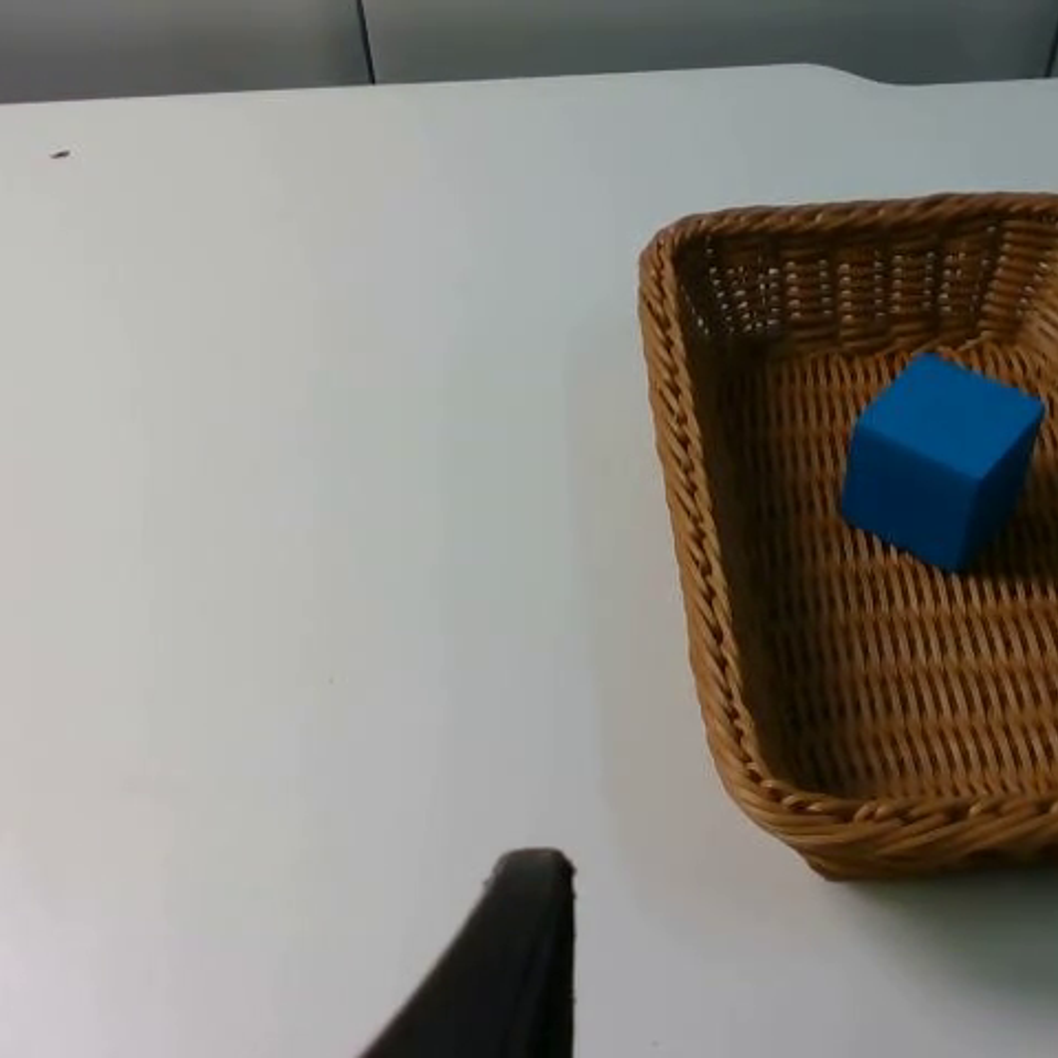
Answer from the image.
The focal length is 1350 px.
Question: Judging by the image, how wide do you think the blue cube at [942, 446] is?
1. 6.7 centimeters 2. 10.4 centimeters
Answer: 1

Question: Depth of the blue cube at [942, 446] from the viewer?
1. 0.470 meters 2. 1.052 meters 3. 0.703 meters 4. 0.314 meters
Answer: 1

